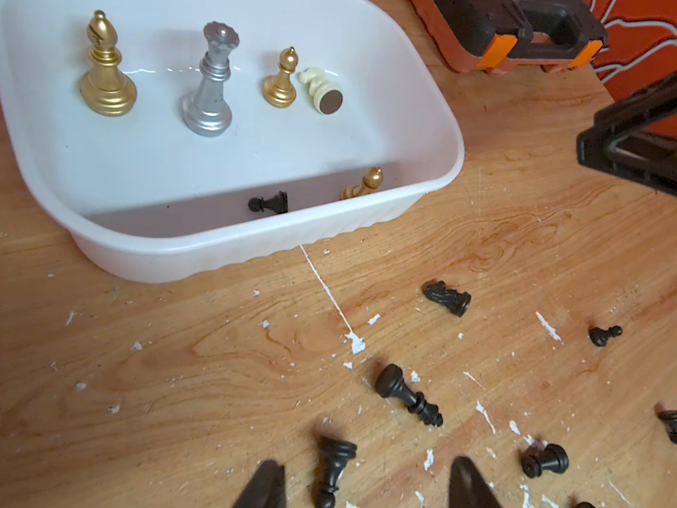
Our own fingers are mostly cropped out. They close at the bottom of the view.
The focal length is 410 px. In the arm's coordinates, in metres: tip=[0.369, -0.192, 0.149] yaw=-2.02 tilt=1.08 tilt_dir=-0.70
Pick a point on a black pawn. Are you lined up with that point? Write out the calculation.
Black pawn: at (334, 471)
Where the gripper would land if it went straight down: (253, 499)
Offset right in the image ≈ 0.037 m
Offset up in the image ≈ 0.011 m
Image right, in the arm's axes = (cos(yaw), sin(yaw)) = (cos(-2.02), sin(-2.02)) = (-0.434, -0.901)
Image up, in the arm's axes = (-sin(yaw), cos(yaw)) = (0.901, -0.434)
Move = offset right × image right + offset up × image up = 0.037 × (-0.434, -0.901) + 0.011 × (0.901, -0.434) = (-0.006, -0.038) m
New position = tip + move = (0.369, -0.192) + (-0.006, -0.038) = (0.363, -0.230) m
Distance to move = √((-0.006)² + (-0.038)²) = 0.038 m
Lined up (within 0.02 m)? 0.038 ≥ 0.02, so no
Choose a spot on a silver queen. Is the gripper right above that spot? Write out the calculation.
Silver queen: at (210, 82)
Where the gripper would land if it went straight down: (253, 499)
Offset right in the image ≈ -0.062 m
Offset up in the image ≈ 0.197 m
Image right, in the arm's axes = (cos(yaw), sin(yaw)) = (cos(-2.02), sin(-2.02)) = (-0.434, -0.901)
Image up, in the arm's axes = (-sin(yaw), cos(yaw)) = (0.901, -0.434)
Move = offset right × image right + offset up × image up = -0.062 × (-0.434, -0.901) + 0.197 × (0.901, -0.434) = (0.204, -0.030) m
New position = tip + move = (0.369, -0.192) + (0.204, -0.030) = (0.573, -0.222) m
Distance to move = √(0.204² + (-0.030)²) = 0.206 m
Lined up (within 0.02 m)? 0.206 ≥ 0.02, so no
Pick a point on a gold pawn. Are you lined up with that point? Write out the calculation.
Gold pawn: at (281, 79)
Where the gripper would land if it went straight down: (253, 499)
Offset right in the image ≈ -0.019 m, ignoring height (the point only appears right of the landing spot because of the viewpoint)
Offset up in the image ≈ 0.243 m
Image right, in the arm's axes = (cos(yaw), sin(yaw)) = (cos(-2.02), sin(-2.02)) = (-0.434, -0.901)
Image up, in the arm's axes = (-sin(yaw), cos(yaw)) = (0.901, -0.434)
Move = offset right × image right + offset up × image up = -0.019 × (-0.434, -0.901) + 0.243 × (0.901, -0.434) = (0.227, -0.088) m
New position = tip + move = (0.369, -0.192) + (0.227, -0.088) = (0.596, -0.280) m
Distance to move = √(0.227² + (-0.088)²) = 0.243 m
Lined up (within 0.02 m)? 0.243 ≥ 0.02, so no
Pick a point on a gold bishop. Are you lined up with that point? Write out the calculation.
Gold bishop: at (104, 67)
Where the gripper would land if it went straight down: (253, 499)
Offset right in the image ≈ -0.116 m
Offset up in the image ≈ 0.193 m
Image right, in the arm's axes = (cos(yaw), sin(yaw)) = (cos(-2.02), sin(-2.02)) = (-0.434, -0.901)
Image up, in the arm's axes = (-sin(yaw), cos(yaw)) = (0.901, -0.434)
Move = offset right × image right + offset up × image up = -0.116 × (-0.434, -0.901) + 0.193 × (0.901, -0.434) = (0.224, 0.021) m
New position = tip + move = (0.369, -0.192) + (0.224, 0.021) = (0.593, -0.171) m
Distance to move = √(0.224² + 0.021²) = 0.225 m
Lined up (within 0.02 m)? 0.225 ≥ 0.02, so no
